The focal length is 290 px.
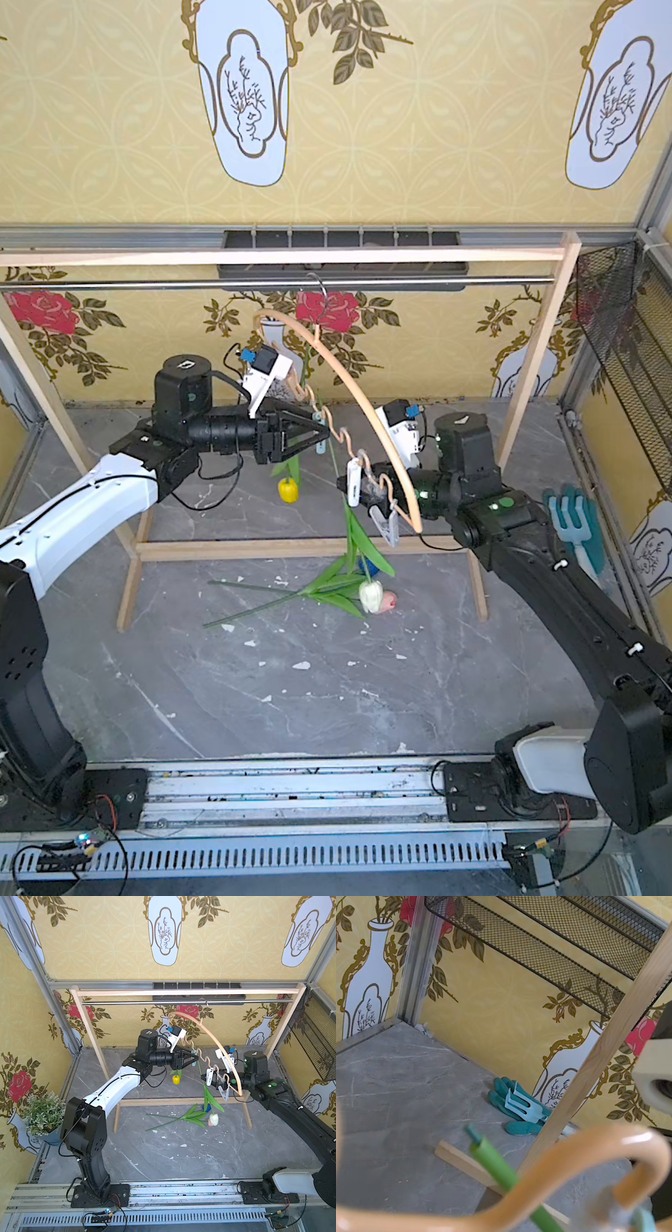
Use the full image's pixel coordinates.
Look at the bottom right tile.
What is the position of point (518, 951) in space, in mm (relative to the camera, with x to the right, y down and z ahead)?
(35, -214, 624)

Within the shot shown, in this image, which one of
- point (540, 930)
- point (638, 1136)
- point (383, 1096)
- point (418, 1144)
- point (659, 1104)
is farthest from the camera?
point (540, 930)

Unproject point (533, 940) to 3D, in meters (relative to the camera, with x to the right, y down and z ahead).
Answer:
(0.064, -0.229, 0.605)

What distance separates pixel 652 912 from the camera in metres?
0.50

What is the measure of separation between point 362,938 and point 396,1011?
0.21 m

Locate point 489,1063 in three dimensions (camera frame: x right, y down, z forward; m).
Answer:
(-0.031, 0.001, 0.758)

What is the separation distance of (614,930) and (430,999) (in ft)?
1.44

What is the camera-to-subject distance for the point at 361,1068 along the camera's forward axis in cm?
55.8

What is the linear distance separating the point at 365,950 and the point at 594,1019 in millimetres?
452

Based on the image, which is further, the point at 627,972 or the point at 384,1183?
the point at 627,972

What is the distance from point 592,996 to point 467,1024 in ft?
1.00

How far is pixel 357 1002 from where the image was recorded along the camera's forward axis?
2.002 feet

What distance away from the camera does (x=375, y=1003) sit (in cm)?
65.9

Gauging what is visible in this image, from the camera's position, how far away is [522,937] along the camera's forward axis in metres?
0.61

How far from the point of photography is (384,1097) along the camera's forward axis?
1.728 ft

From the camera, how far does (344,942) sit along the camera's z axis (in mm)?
517

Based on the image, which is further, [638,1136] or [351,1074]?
[351,1074]

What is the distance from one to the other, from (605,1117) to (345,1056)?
56.9 centimetres

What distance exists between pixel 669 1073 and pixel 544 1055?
0.59m

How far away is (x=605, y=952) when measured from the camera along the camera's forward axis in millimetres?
543

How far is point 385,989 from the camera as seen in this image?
2.204 feet

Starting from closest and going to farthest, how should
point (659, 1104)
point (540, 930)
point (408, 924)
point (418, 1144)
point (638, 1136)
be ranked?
point (638, 1136)
point (659, 1104)
point (418, 1144)
point (540, 930)
point (408, 924)

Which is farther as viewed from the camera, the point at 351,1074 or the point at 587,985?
the point at 587,985
